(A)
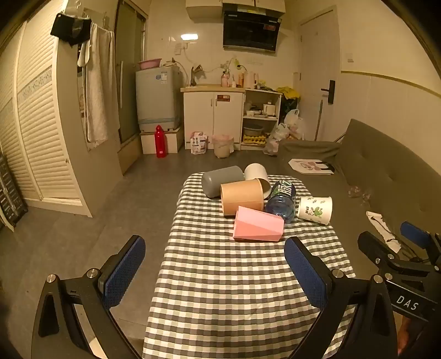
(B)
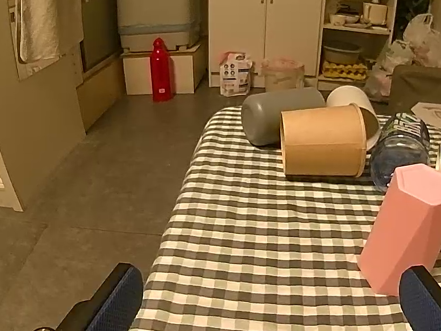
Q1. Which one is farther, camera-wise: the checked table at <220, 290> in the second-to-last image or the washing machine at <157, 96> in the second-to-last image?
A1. It's the washing machine.

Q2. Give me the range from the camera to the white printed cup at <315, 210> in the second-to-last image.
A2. Somewhere near 346 mm.

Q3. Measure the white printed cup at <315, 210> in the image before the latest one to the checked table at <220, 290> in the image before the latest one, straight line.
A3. 276 mm

